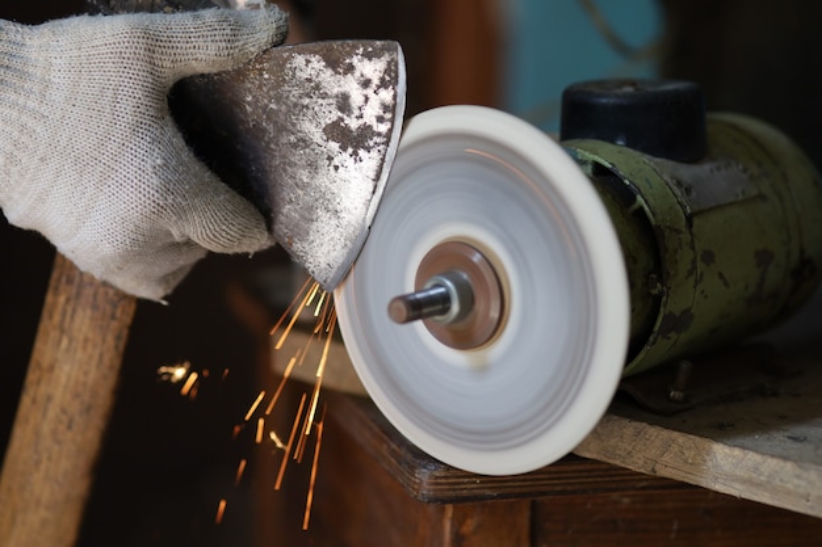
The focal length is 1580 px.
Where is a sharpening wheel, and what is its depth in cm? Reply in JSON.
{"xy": [494, 293], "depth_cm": 80.6}
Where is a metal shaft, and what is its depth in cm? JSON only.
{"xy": [420, 304], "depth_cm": 79.9}
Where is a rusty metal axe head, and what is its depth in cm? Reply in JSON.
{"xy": [303, 141], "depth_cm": 84.4}
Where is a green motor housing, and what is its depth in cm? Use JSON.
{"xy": [697, 214], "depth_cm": 86.3}
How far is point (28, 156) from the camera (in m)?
0.841
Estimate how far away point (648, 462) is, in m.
0.821
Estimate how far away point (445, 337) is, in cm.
82.4
